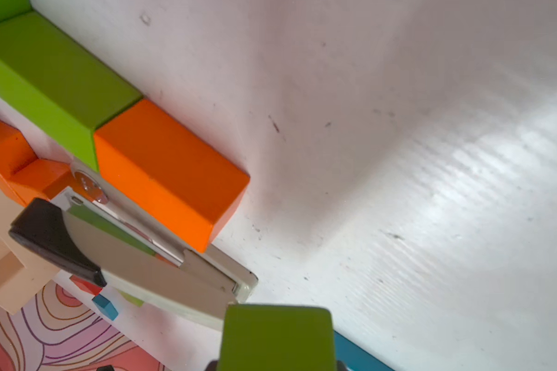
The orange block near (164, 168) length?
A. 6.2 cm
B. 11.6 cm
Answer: A
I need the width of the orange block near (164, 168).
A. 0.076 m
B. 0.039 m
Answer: B
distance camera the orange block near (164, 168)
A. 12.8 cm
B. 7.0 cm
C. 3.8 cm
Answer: A
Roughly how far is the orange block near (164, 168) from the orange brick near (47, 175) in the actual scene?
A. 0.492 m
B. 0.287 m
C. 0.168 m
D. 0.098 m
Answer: C
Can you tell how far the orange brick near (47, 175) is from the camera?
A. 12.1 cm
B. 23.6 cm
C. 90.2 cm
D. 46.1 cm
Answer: B
